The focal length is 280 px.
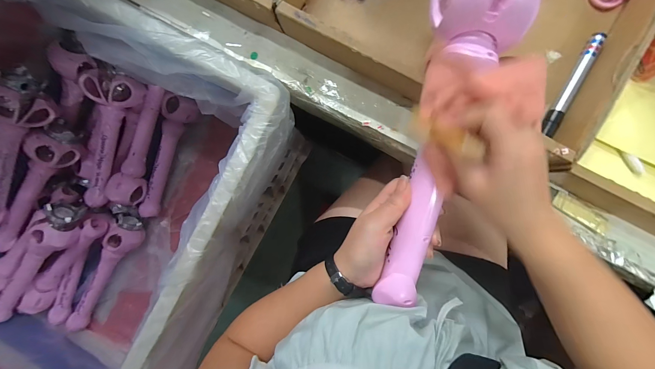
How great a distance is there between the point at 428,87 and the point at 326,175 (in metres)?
0.729

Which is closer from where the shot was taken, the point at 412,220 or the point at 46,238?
the point at 412,220

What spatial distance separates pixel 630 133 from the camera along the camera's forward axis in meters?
0.318

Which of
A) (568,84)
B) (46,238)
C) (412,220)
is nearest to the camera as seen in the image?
(412,220)

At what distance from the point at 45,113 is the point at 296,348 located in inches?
28.20

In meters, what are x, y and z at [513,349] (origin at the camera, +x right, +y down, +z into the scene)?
(0.232, 0.206, 0.350)

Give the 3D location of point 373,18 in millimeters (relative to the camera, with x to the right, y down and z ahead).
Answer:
(55, -198, 334)

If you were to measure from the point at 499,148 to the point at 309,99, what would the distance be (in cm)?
22.1

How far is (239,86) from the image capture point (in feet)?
1.068

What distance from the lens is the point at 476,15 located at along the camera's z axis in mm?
225

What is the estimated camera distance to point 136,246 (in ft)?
2.354

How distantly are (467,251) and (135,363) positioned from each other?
471 millimetres

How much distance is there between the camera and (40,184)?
643mm

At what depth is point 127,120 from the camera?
2.207 feet

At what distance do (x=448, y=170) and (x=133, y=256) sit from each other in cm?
80.8

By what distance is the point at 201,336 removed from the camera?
1.416 ft

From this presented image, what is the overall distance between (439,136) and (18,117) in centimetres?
76.1

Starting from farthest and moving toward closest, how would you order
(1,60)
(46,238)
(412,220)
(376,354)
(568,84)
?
(46,238), (1,60), (568,84), (412,220), (376,354)

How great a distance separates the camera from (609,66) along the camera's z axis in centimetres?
28.8

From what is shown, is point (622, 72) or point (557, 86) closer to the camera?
point (622, 72)

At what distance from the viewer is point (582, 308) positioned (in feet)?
0.771

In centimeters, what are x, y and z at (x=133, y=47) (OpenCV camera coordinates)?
(-23.2, -16.3, 33.5)

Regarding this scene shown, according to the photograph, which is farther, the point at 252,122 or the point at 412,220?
the point at 252,122
